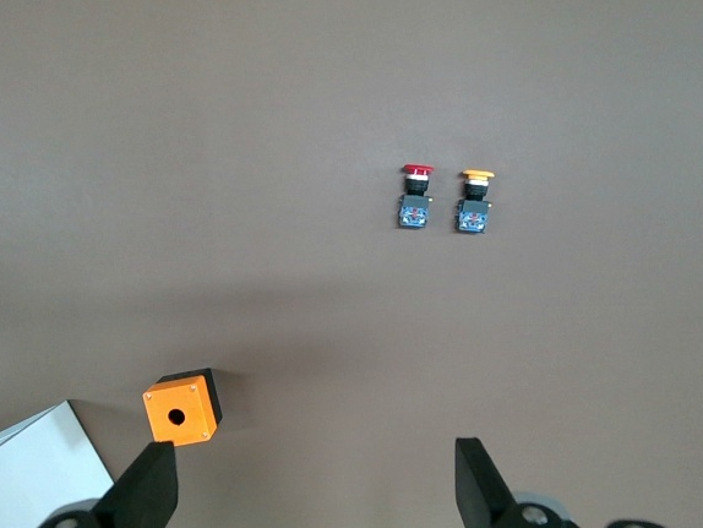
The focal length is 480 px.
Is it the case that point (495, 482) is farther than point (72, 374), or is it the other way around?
point (72, 374)

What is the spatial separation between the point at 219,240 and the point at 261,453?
307 mm

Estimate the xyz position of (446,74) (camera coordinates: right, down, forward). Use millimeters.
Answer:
(120, -240, 604)

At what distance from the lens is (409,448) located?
0.664 m

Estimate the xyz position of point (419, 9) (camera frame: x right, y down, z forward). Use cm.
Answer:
(8.4, -31.7, 59.4)

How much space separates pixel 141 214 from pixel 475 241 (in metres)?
0.445

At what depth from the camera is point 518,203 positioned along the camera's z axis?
0.623m

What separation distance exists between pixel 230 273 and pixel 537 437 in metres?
0.484

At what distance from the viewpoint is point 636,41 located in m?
0.598

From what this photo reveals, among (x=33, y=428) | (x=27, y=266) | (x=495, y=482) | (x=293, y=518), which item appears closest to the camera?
(x=495, y=482)

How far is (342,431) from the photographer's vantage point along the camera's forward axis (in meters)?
0.662

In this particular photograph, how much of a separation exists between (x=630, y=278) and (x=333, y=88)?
46.5cm

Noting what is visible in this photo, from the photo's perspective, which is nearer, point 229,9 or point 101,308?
point 229,9

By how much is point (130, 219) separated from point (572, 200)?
585 mm

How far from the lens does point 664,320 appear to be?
641mm

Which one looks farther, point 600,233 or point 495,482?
point 600,233

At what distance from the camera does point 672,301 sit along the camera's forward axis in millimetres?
638

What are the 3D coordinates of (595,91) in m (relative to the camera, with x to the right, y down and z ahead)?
(0.310, -0.219, 0.605)

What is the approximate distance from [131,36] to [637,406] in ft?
2.745

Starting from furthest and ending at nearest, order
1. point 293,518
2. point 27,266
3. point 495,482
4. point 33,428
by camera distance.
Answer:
point 293,518 → point 27,266 → point 33,428 → point 495,482

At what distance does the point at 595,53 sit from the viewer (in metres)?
0.600

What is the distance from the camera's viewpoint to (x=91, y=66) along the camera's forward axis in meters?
0.604

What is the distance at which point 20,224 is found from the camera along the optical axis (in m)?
0.629
